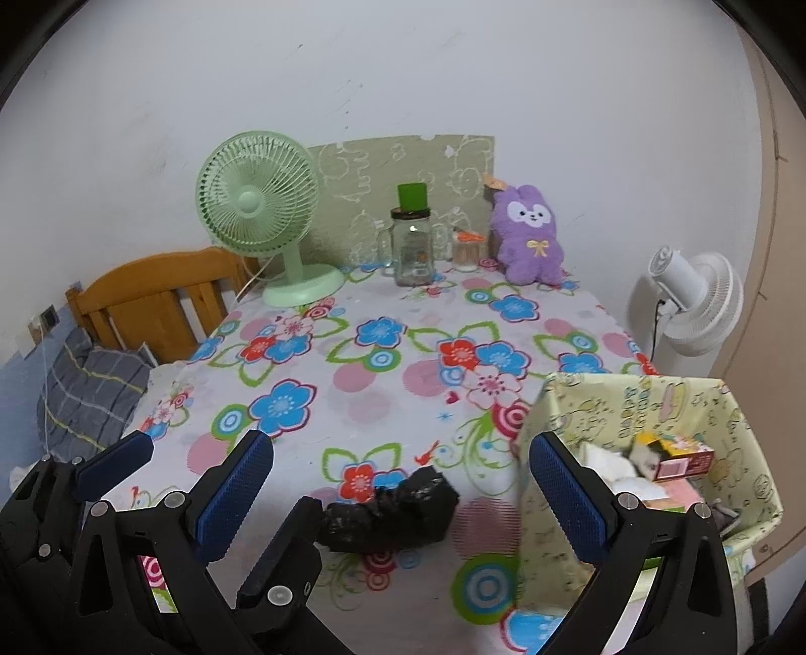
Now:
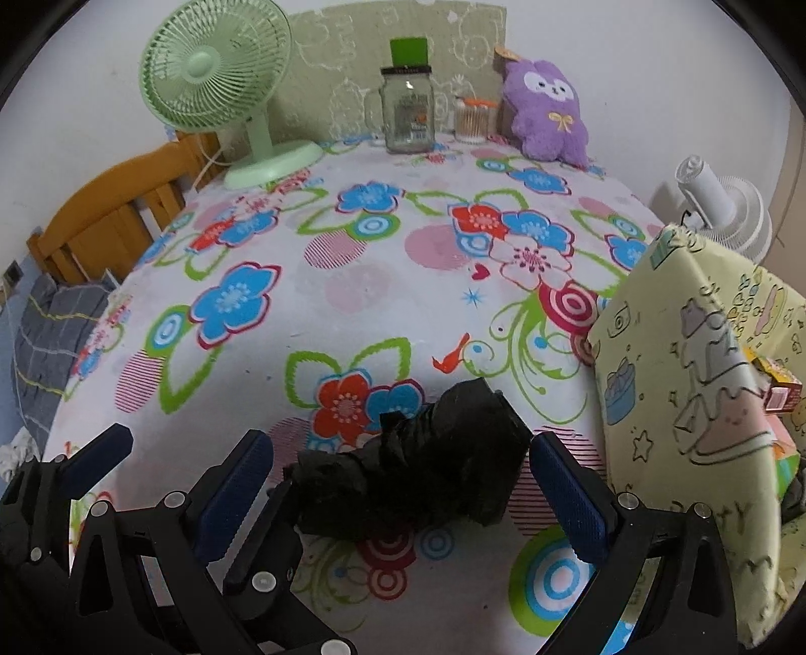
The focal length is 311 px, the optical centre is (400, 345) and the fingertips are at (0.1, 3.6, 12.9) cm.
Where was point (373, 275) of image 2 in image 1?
[379, 399]
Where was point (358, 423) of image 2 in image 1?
[367, 492]
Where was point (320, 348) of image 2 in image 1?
[344, 446]
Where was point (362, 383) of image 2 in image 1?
[370, 469]
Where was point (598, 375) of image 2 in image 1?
[521, 465]
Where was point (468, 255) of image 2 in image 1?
[446, 385]
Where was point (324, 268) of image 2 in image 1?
[347, 391]
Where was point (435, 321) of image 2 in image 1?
[418, 432]
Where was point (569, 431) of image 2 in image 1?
[498, 500]
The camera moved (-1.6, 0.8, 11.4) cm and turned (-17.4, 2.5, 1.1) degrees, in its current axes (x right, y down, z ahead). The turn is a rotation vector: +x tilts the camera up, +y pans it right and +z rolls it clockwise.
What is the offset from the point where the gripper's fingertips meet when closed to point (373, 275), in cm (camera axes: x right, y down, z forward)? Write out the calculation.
Match in image 1: (379, 399)
Lens distortion: too large to triangulate
Estimated depth ≈ 22.1 cm
Right of the camera = (x − centre x) × depth / focal length = (373 − 400) × 22.1 / 311 = -1.9 cm
Down from the camera = (y − centre y) × depth / focal length = (275 − 345) × 22.1 / 311 = -5.0 cm
Offset = (right, down, depth) − fingertips = (-1.9, -5.0, 22.1) − (0.1, 3.6, 12.9) = (-2.0, -8.6, 9.2) cm
Between the fingers? no
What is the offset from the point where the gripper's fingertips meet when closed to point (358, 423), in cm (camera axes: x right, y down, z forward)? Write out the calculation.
Match in image 1: (367, 492)
Lens distortion: too large to triangulate
Estimated depth ≈ 15.3 cm
Right of the camera ≈ -2.1 cm
Down from the camera ≈ 4.0 cm
Offset = (right, down, depth) − fingertips = (-2.1, 4.0, 15.3) − (0.1, 3.6, 12.9) = (-2.2, 0.4, 2.4) cm
Between the fingers? no
